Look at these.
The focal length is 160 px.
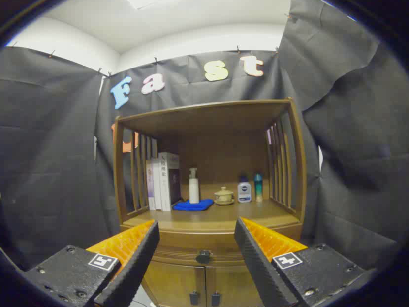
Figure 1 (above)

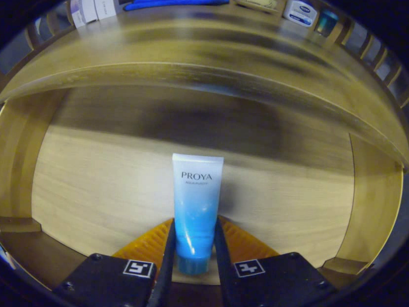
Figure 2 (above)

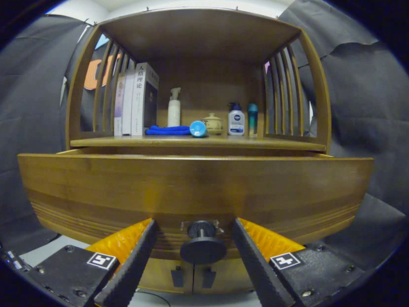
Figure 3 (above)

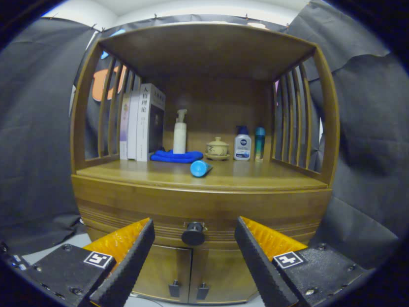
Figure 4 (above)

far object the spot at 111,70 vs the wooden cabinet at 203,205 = spot at 111,70
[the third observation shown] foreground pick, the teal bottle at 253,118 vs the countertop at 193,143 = countertop
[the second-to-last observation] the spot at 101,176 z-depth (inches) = 5.0
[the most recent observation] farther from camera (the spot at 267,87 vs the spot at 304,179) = spot at 267,87
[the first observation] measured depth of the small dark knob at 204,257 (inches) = 12.8
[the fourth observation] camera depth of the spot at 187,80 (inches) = 21.9
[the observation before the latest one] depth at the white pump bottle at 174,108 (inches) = 20.2
